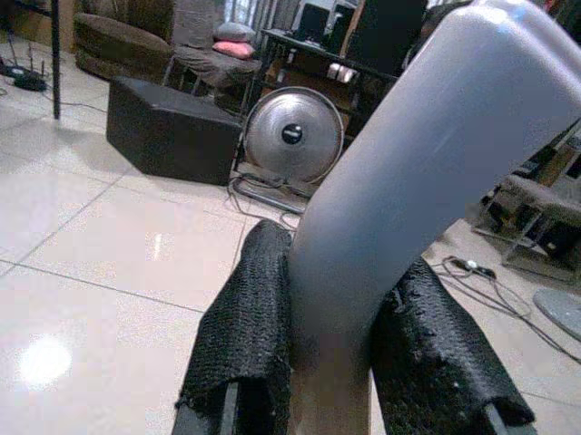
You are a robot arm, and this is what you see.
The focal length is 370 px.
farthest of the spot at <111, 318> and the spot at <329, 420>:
spot at <111, 318>
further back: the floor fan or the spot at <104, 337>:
floor fan
